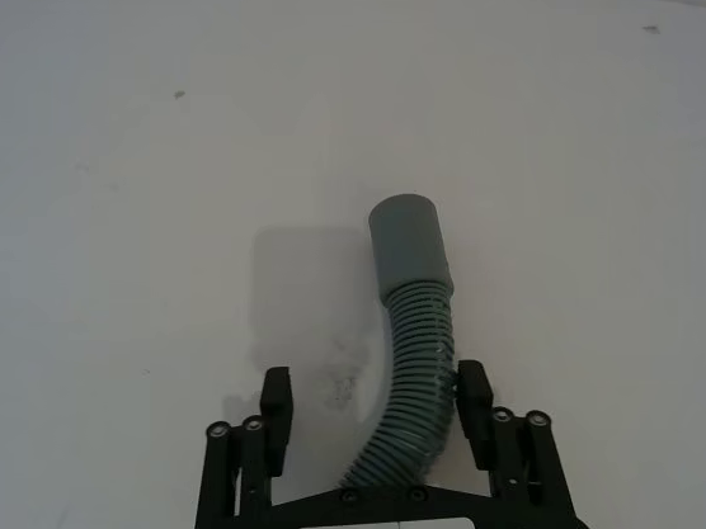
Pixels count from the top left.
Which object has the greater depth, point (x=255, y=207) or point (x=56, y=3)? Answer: Point (x=56, y=3) is the more distant one.
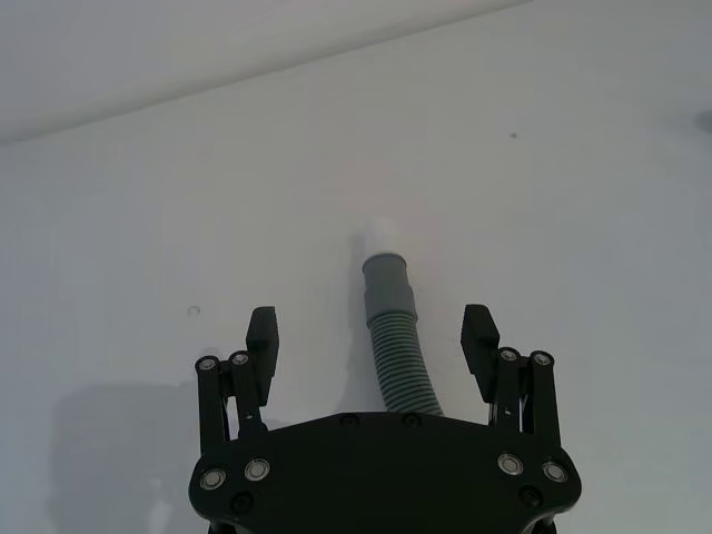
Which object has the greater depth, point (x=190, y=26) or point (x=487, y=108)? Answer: Point (x=487, y=108) is the more distant one.
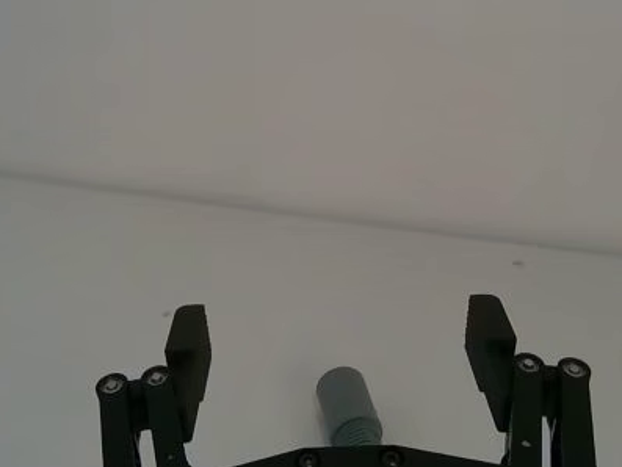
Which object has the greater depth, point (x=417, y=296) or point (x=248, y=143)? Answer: Point (x=248, y=143) is the more distant one.
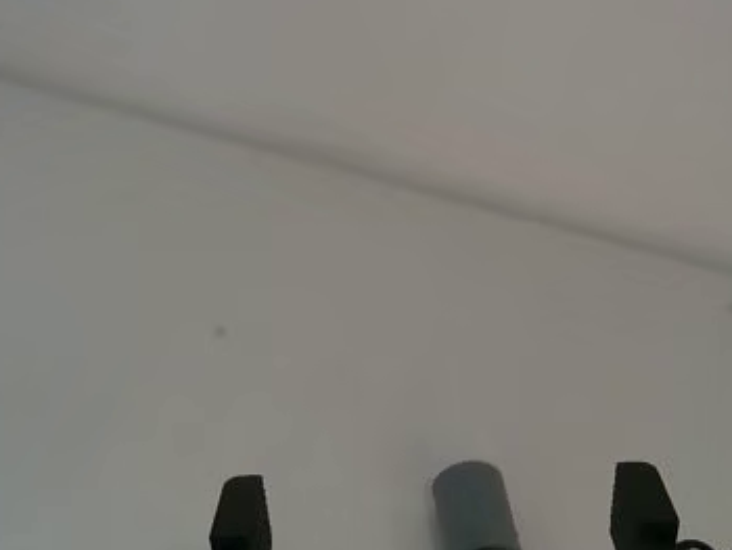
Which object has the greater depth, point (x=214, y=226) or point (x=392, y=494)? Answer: Point (x=214, y=226) is the more distant one.
